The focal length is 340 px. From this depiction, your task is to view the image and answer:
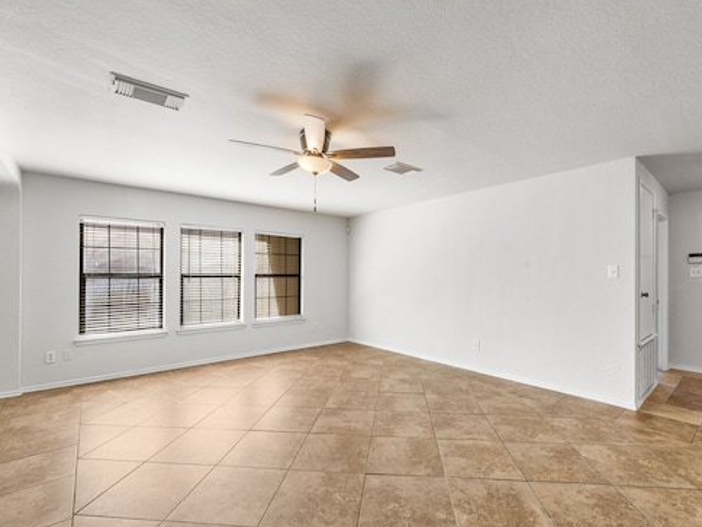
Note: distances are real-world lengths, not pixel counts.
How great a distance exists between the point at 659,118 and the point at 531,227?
176 centimetres

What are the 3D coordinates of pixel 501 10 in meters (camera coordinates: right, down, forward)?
(0.69, -1.15, 1.56)

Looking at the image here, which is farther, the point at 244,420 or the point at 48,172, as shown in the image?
the point at 48,172

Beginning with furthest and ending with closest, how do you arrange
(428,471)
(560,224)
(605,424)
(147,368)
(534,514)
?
(147,368), (560,224), (605,424), (428,471), (534,514)

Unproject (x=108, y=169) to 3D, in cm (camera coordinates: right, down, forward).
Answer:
(-272, -105, 403)

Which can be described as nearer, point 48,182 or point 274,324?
point 48,182

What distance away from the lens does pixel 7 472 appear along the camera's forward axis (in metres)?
2.42

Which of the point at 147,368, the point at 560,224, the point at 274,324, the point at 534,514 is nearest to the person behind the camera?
the point at 534,514

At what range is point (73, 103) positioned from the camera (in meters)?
2.55

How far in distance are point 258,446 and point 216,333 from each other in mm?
3072

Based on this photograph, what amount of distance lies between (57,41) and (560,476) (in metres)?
3.88

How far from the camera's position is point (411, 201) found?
5.50 m

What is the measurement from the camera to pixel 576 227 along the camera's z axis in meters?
3.73

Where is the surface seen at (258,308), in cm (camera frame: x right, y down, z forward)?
(-157, 79, 596)

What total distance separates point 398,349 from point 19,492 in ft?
15.3

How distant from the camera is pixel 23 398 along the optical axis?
3.90 m

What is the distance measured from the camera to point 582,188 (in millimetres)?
3681

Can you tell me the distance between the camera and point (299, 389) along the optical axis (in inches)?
158

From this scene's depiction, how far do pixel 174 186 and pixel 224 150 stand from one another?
180 centimetres

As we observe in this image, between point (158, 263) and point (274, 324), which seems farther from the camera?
point (274, 324)

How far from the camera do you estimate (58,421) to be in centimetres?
324

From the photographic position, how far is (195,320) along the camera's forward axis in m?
5.32

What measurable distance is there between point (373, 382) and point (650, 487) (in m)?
2.72
